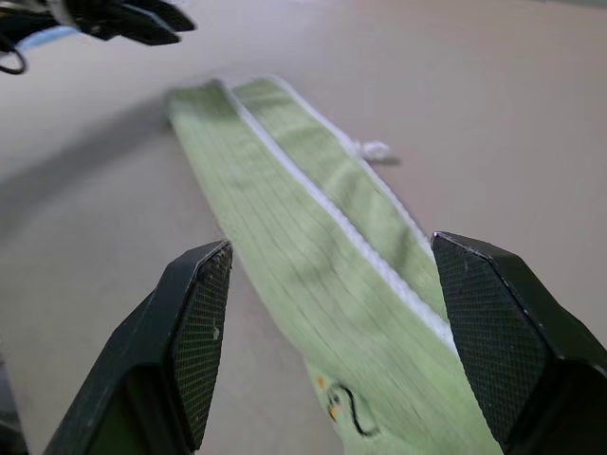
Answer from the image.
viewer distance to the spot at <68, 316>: 26 centimeters.
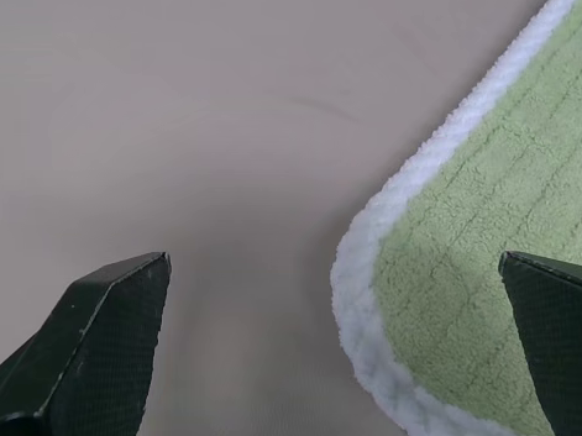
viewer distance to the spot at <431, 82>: 19 centimeters.
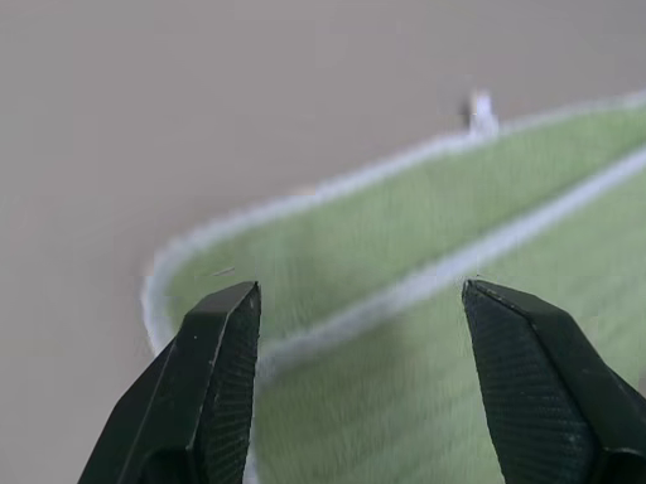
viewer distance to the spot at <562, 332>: 7 centimeters.
